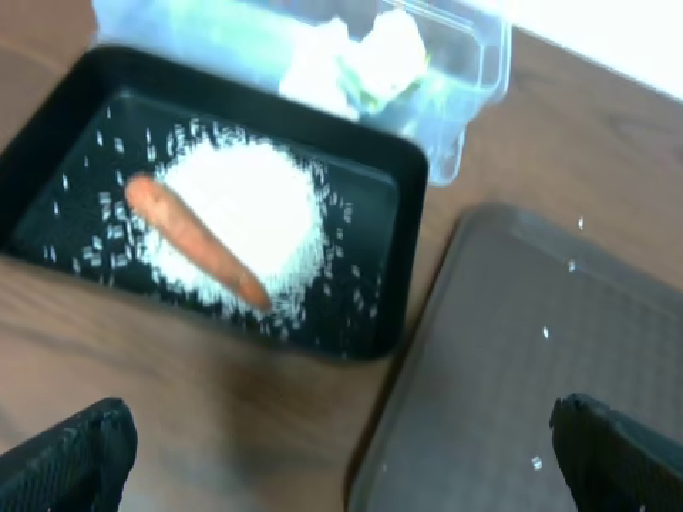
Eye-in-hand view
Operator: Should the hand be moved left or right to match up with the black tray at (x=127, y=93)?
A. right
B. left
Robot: B. left
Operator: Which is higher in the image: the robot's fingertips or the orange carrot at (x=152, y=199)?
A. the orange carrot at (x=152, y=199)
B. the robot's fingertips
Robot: A. the orange carrot at (x=152, y=199)
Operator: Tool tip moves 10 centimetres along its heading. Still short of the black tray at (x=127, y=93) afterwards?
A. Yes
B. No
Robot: A. Yes
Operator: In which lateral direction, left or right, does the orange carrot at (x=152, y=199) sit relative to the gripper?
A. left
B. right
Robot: A. left
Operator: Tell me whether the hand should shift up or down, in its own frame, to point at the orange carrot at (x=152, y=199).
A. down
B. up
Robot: A. down
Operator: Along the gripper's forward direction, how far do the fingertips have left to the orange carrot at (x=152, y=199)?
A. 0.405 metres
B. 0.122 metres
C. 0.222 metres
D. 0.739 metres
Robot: C. 0.222 metres
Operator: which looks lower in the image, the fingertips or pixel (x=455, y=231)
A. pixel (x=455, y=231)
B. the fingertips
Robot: B. the fingertips
